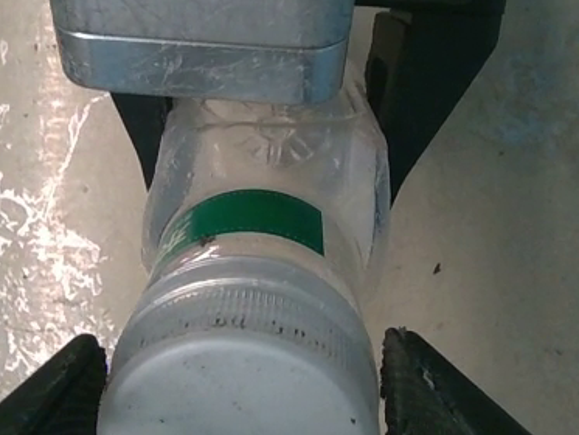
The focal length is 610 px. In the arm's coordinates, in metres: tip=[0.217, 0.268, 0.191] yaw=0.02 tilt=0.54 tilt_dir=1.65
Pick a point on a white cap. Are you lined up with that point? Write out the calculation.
White cap: at (238, 418)
Going straight down, the gripper lands at: (245, 365)
Error right in the picture ≈ -0.001 m
Error up in the picture ≈ -0.003 m
Picture right, in the arm's axes = (cos(yaw), sin(yaw)) = (cos(0.02), sin(0.02)) = (1.000, 0.020)
Picture up, in the arm's axes = (-sin(yaw), cos(yaw)) = (-0.020, 1.000)
Move = error right × picture right + error up × picture up = -0.001 × (1.000, 0.020) + (-0.003) × (-0.020, 1.000) = (-0.001, -0.003) m
New position = tip + move = (0.217, 0.268) + (-0.001, -0.003) = (0.216, 0.265) m
Distance to move = √((-0.001)² + (-0.003)²) = 0.003 m
Lined up (within 0.02 m)? 0.003 < 0.02, so yes
